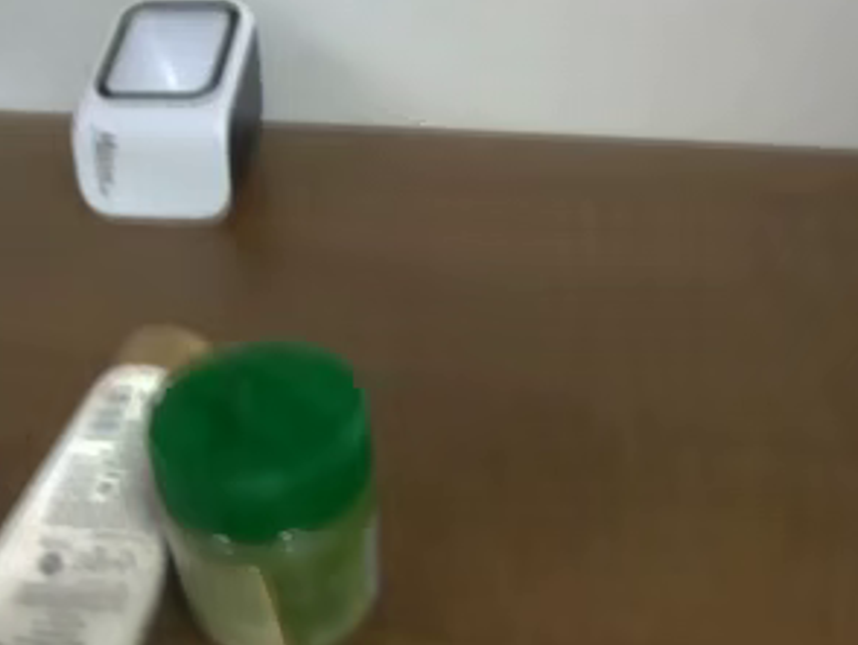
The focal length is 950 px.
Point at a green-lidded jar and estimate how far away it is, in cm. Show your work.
Location: (258, 439)
Endpoints: (169, 515), (372, 488)
Size in the image = sqrt((372 - 169)^2 + (515 - 488)^2) = 205 px
Real size: about 6.0 cm
Distance from the camera = focal length * real size / size in the image = 950 * 6.0 / 205 = 27.8 cm
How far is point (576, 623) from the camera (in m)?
0.32
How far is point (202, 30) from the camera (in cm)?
56.1
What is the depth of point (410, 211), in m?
0.54
